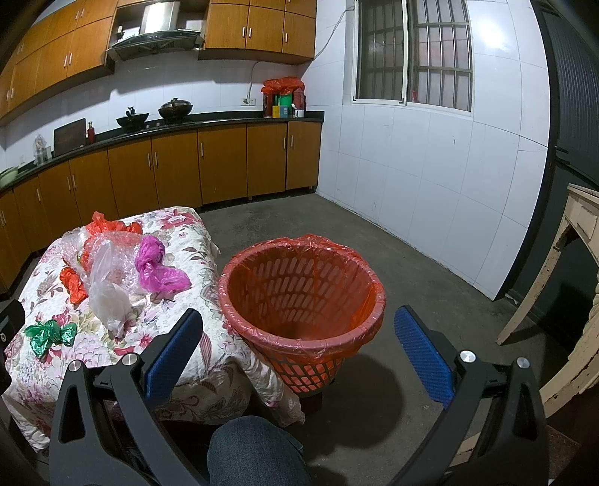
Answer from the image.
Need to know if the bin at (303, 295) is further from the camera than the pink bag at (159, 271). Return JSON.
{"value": true}
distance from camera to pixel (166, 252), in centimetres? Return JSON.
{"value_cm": 44.0}
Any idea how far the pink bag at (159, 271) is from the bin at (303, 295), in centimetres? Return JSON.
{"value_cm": 33.2}
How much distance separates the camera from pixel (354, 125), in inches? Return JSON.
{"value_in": 66.7}
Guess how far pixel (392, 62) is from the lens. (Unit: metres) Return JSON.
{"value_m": 1.346}
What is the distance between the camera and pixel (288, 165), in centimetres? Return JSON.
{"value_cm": 207.6}
